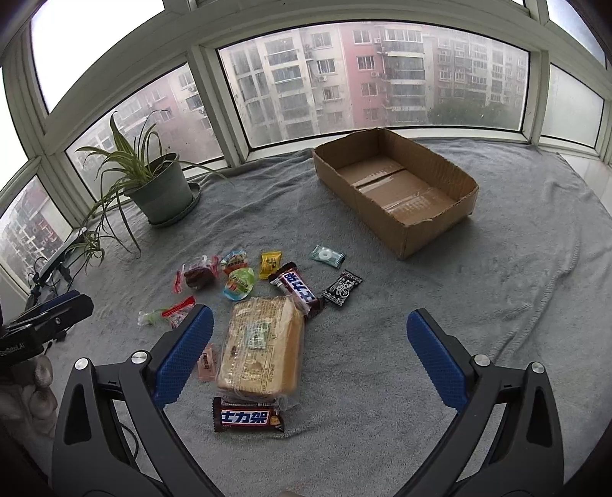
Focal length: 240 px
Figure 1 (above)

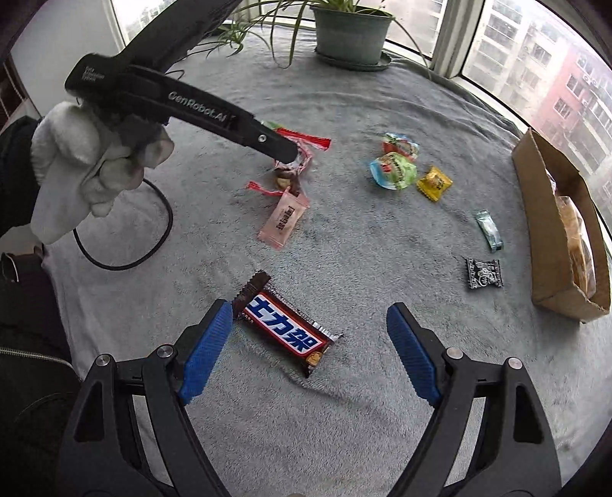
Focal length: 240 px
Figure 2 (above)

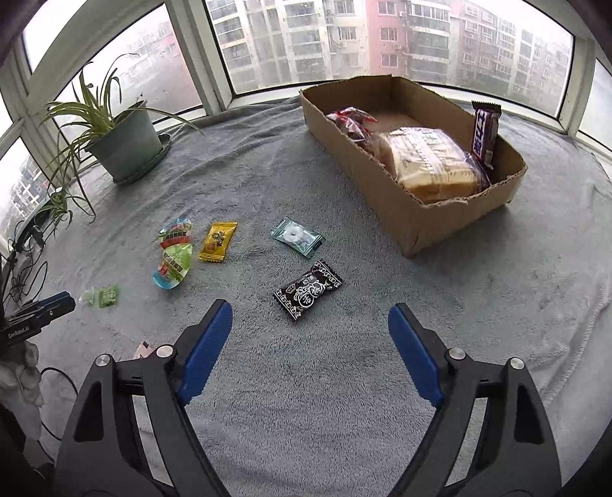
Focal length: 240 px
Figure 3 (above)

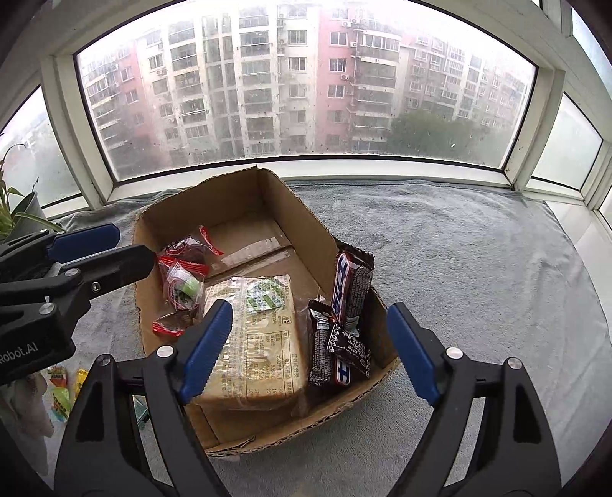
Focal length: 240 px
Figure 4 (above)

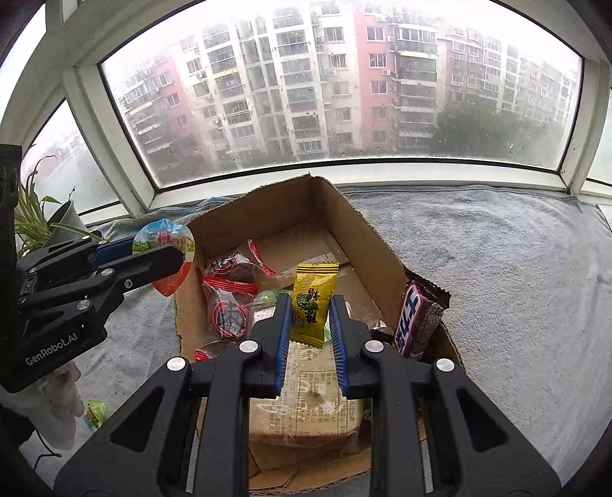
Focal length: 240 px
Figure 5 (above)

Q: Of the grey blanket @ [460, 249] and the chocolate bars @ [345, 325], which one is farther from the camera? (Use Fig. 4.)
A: The grey blanket.
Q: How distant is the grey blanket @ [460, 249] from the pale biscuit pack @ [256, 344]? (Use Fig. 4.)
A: Around 0.276 m.
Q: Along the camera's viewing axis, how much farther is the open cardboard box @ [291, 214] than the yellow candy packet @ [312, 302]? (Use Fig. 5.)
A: Around 0.157 m.
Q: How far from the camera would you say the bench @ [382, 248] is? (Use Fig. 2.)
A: Around 0.189 m.
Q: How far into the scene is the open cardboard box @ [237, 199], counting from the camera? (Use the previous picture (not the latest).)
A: Around 0.286 m.
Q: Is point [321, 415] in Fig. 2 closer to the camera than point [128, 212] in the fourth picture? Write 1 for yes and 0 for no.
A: 1
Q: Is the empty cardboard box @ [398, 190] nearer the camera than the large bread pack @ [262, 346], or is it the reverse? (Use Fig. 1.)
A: The large bread pack.
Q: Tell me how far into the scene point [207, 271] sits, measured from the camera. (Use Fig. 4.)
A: Around 0.239 m.
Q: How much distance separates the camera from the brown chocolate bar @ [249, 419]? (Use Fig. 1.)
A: Around 0.185 m.
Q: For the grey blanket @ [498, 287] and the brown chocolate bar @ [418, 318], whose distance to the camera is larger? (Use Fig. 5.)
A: The grey blanket.
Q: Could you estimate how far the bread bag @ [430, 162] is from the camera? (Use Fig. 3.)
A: Around 0.176 m.
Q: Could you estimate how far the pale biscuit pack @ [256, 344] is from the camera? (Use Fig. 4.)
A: Around 0.155 m.
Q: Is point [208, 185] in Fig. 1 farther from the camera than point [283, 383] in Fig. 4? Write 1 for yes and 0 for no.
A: 1
